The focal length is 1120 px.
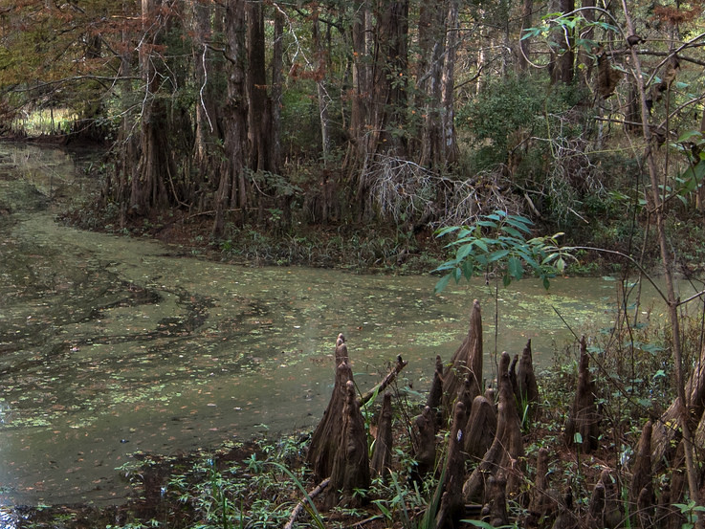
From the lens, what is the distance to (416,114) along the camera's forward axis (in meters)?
11.3

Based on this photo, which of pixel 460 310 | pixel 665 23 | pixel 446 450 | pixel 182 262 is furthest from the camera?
pixel 665 23

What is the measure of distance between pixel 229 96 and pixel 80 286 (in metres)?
3.20

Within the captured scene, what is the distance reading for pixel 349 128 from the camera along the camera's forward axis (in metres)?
12.0

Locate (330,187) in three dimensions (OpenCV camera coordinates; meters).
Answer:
(-0.24, -0.79, 11.53)

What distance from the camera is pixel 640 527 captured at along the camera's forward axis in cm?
416

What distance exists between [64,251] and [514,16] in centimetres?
733

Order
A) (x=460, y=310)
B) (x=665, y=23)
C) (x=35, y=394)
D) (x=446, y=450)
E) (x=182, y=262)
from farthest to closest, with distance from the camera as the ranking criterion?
(x=665, y=23), (x=182, y=262), (x=460, y=310), (x=35, y=394), (x=446, y=450)

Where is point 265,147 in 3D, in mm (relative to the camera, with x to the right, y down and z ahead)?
(-972, -1296, 12448)

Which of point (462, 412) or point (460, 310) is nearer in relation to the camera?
point (462, 412)

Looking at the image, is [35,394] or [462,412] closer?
[462,412]

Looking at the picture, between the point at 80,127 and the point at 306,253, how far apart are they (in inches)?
469

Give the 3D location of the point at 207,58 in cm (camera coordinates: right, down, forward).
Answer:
(-155, -221, 1187)

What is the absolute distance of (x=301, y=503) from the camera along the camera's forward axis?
3.76 m

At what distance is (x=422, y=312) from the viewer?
8.76 meters

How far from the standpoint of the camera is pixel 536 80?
38.1 feet

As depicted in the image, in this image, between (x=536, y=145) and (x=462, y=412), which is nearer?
(x=462, y=412)

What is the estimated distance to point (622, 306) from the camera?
5.60 m

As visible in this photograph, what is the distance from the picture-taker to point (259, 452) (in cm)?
542

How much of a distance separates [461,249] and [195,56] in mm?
9767

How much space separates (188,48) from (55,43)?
175 centimetres

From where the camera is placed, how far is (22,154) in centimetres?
2232

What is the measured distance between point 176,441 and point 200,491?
2.41ft
